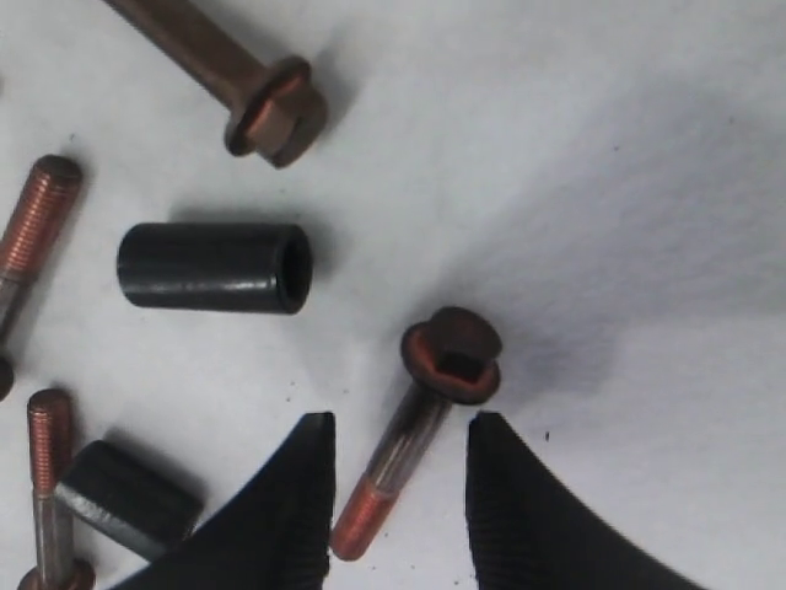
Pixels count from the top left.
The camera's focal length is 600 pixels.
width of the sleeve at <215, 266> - 0.7 inches
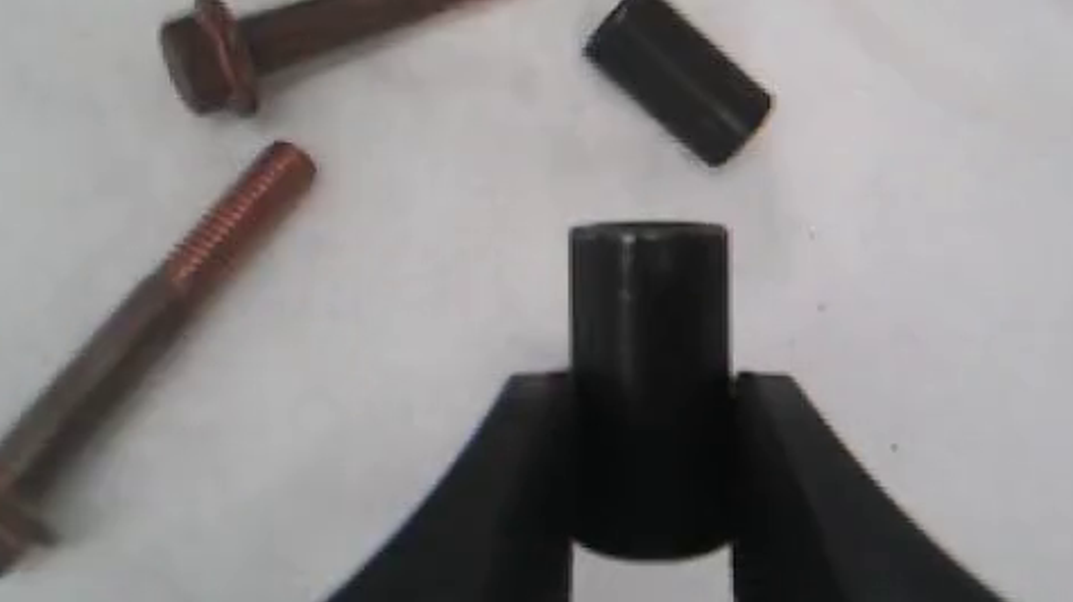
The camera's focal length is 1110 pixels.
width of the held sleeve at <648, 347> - 0.6 inches
